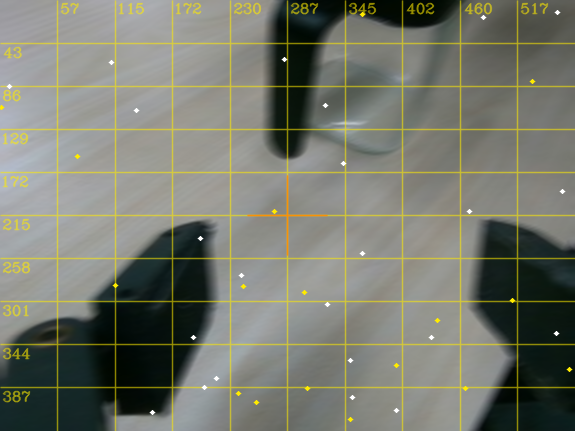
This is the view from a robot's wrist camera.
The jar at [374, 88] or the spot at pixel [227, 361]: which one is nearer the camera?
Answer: The spot at pixel [227, 361]
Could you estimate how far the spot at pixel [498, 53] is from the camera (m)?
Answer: 0.248 metres
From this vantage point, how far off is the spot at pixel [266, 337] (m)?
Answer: 0.137 metres
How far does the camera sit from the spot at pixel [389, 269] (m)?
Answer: 0.153 metres
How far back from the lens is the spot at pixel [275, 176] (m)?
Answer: 0.181 metres
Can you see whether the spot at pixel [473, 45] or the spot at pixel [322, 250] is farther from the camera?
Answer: The spot at pixel [473, 45]
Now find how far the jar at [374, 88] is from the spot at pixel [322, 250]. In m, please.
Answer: 0.110 metres
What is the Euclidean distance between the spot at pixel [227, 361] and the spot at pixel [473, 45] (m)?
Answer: 0.248 metres
